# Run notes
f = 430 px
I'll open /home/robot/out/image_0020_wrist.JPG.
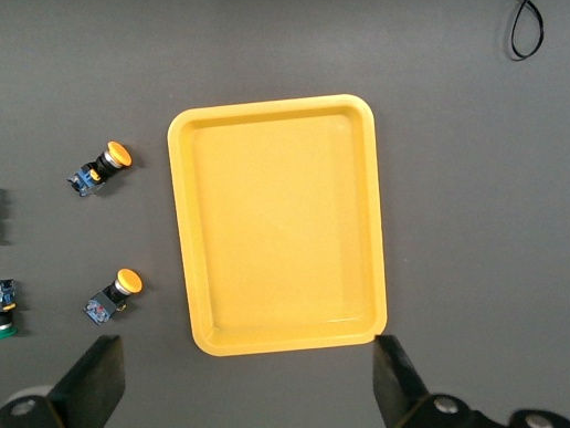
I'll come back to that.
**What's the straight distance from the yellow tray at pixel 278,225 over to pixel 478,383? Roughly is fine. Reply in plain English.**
My estimate is 370 mm.

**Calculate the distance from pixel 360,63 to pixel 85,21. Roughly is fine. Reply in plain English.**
It comes to 373 mm.

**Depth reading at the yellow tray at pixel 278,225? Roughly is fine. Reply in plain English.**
Estimated at 591 mm.

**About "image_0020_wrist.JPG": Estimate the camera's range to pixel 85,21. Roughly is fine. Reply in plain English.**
It's 550 mm away.

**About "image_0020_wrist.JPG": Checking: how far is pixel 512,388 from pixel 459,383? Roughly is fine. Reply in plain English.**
Roughly 79 mm.

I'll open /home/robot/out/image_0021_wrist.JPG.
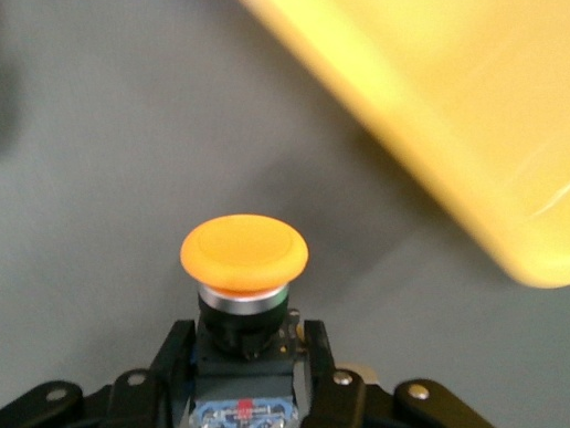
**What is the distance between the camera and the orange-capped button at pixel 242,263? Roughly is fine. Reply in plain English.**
About 118 mm from the camera.

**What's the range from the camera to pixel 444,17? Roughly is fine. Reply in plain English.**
I'd estimate 181 mm.

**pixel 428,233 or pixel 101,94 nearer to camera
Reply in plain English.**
Pixel 101,94 is in front.

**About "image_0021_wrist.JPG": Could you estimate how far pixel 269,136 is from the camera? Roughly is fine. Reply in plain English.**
About 187 mm.

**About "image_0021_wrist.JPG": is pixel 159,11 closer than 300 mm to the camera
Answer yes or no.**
Yes.

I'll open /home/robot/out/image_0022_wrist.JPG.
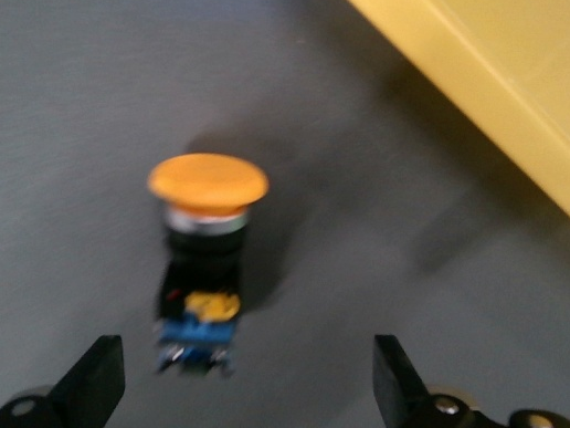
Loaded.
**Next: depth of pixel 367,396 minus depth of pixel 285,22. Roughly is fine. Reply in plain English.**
Around 72 mm, I think.

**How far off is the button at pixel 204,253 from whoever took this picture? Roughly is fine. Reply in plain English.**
Somewhere near 144 mm.

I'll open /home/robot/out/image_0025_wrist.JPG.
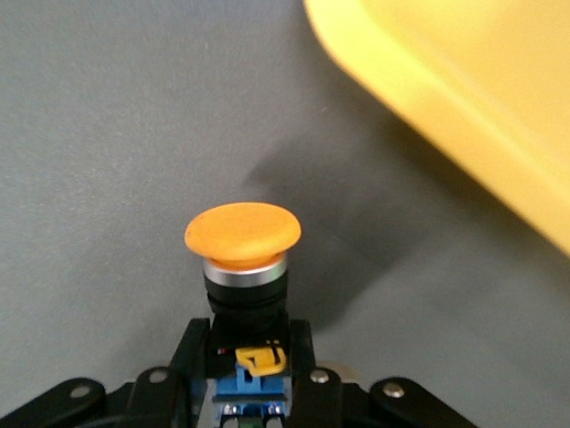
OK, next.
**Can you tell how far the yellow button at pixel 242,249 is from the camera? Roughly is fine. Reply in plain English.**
Its depth is about 133 mm.

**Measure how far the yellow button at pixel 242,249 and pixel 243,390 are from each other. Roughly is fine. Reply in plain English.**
The distance is about 53 mm.

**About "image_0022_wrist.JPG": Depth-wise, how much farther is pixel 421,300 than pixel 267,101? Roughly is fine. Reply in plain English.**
Something like 41 mm.

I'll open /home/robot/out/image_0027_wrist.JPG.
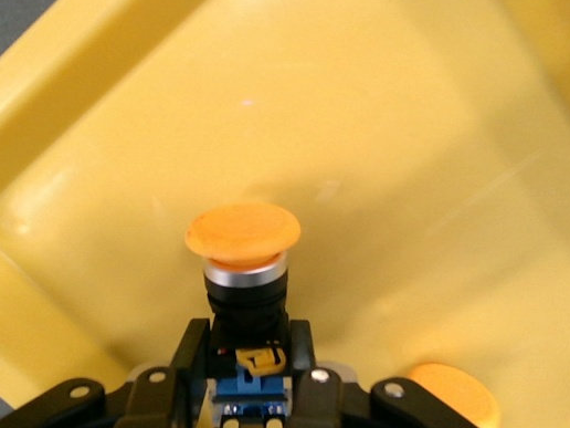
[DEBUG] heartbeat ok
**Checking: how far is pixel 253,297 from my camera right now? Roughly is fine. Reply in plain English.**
That's 136 mm.

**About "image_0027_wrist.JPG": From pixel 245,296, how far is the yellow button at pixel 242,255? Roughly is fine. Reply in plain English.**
That's roughly 16 mm.

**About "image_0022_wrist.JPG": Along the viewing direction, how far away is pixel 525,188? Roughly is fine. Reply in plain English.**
179 mm from the camera.

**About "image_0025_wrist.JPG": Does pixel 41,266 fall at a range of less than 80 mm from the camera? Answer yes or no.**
No.

